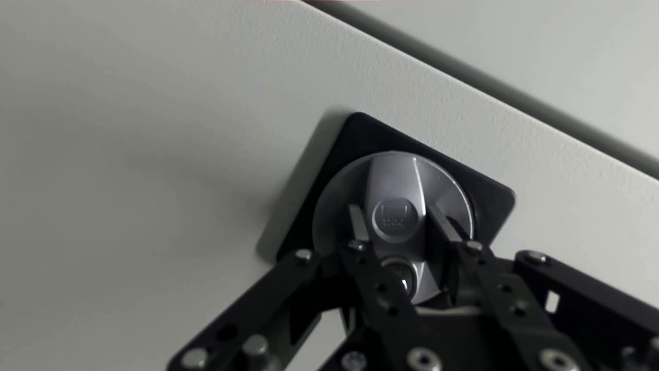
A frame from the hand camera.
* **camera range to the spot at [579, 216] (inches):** 6.3
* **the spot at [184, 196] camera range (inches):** 6.9
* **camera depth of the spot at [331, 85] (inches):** 6.4
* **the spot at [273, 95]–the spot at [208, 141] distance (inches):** 1.5
